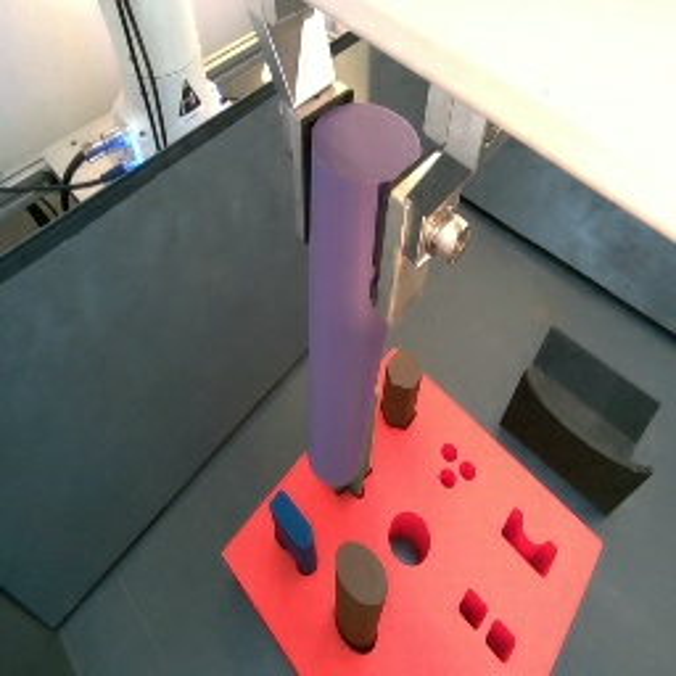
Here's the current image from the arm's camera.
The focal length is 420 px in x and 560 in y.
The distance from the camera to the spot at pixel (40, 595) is three hundred fifty-five millimetres.
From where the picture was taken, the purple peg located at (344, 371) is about one hundred seventy-five millimetres away.
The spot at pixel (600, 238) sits five hundred forty-one millimetres from the camera.
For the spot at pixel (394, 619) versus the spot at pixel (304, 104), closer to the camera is the spot at pixel (304, 104).
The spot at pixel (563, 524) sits three hundred fifty-five millimetres from the camera.
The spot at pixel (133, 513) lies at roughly three hundred ninety-five millimetres from the camera.
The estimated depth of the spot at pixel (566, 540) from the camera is three hundred forty-nine millimetres.
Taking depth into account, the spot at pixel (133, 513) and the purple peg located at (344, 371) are three hundred sixteen millimetres apart.
